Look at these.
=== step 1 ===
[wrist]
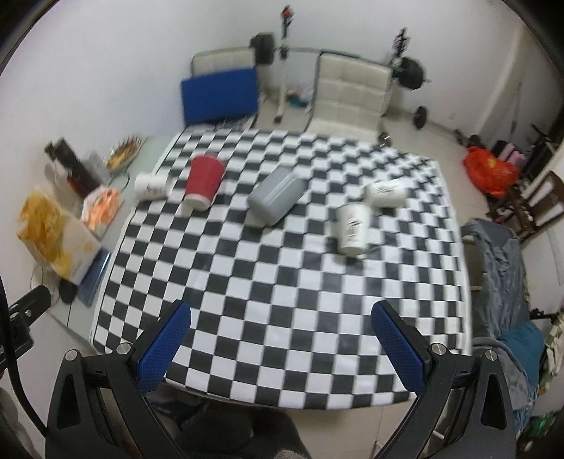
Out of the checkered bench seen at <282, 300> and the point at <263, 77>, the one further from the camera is the point at <263, 77>.
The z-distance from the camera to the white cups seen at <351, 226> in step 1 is 40.0 centimetres.
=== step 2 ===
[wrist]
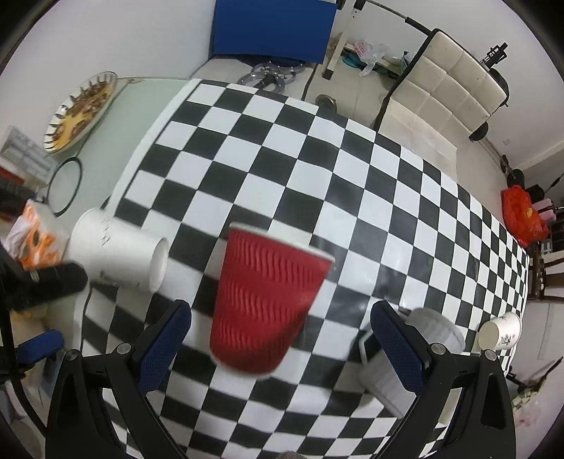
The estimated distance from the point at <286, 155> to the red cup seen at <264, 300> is 17.2 centimetres.
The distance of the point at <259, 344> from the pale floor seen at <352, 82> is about 174.7 centimetres.
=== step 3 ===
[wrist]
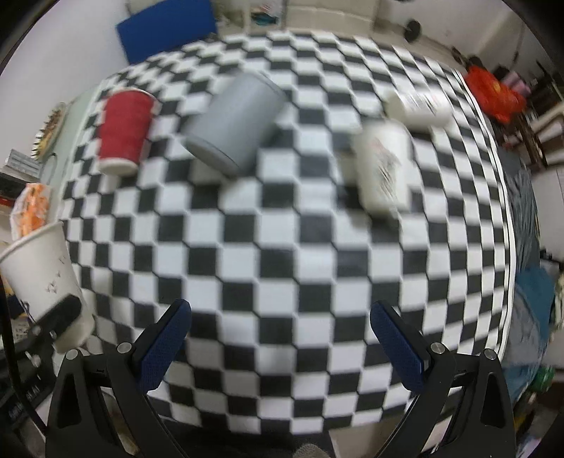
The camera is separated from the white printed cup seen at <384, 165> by 19.3 centimetres.
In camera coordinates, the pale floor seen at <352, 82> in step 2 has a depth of 123.8 centimetres.
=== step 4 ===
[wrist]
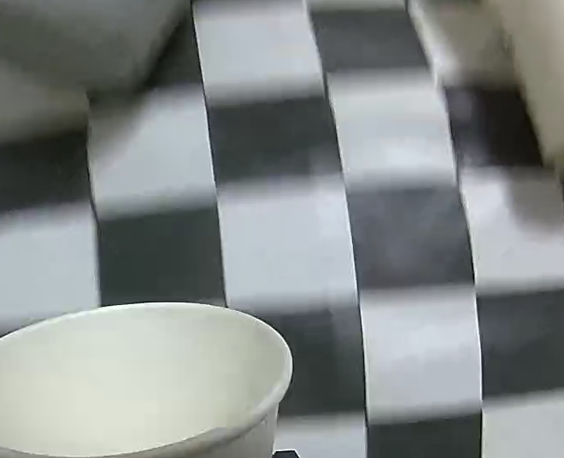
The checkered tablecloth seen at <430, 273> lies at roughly 17.6 centimetres from the camera.
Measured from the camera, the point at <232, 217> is 17.8 centimetres away.
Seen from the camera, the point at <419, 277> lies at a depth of 17.5 centimetres.
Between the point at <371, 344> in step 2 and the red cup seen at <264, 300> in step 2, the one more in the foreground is the red cup seen at <264, 300> in step 2.
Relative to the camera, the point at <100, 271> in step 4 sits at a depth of 17.3 centimetres.
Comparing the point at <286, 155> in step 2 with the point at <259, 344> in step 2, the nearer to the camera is the point at <259, 344> in step 2.
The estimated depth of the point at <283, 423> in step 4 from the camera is 16.4 centimetres.
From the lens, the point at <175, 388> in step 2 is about 18.1 centimetres away.
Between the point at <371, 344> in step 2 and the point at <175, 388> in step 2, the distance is 22.6 centimetres.
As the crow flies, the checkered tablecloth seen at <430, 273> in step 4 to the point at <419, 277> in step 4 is 0.4 centimetres.
